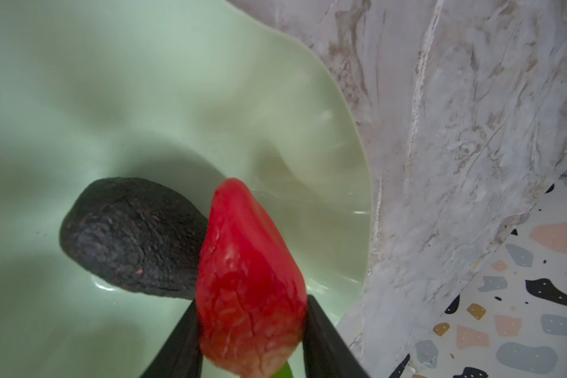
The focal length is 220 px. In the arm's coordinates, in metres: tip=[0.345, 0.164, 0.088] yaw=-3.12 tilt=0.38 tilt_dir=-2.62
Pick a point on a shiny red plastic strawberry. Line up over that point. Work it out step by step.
Shiny red plastic strawberry: at (248, 279)
Where the gripper would land: (251, 306)
Gap right in the image ~ -0.006 m
Gap up in the image ~ 0.023 m
Image right, in the arm's axes = (cos(yaw), sin(yaw)) = (cos(-3.12), sin(-3.12)) = (-1.000, -0.022)
Image up, in the arm's axes = (-sin(yaw), cos(yaw)) = (0.022, -1.000)
Move = gap right * image right + gap up * image up = -0.006 * (-1.000, -0.022) + 0.023 * (0.022, -1.000) = (0.007, -0.023) m
Target = tip + move = (0.345, 0.164) + (0.007, -0.023) = (0.352, 0.141) m
Length of the move = sqrt(0.007**2 + (-0.023)**2) = 0.024 m
Lined up already (within 0.02 m)? 0.024 >= 0.02, so no
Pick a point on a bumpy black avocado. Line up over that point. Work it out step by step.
Bumpy black avocado: at (131, 236)
Where the gripper would land: (251, 306)
Gap right in the image ~ -0.046 m
Gap up in the image ~ 0.028 m
Image right, in the arm's axes = (cos(yaw), sin(yaw)) = (cos(-3.12), sin(-3.12)) = (-1.000, -0.022)
Image up, in the arm's axes = (-sin(yaw), cos(yaw)) = (0.022, -1.000)
Move = gap right * image right + gap up * image up = -0.046 * (-1.000, -0.022) + 0.028 * (0.022, -1.000) = (0.047, -0.027) m
Target = tip + move = (0.345, 0.164) + (0.047, -0.027) = (0.392, 0.137) m
Length of the move = sqrt(0.047**2 + (-0.027)**2) = 0.054 m
Lined up already (within 0.02 m)? 0.054 >= 0.02, so no
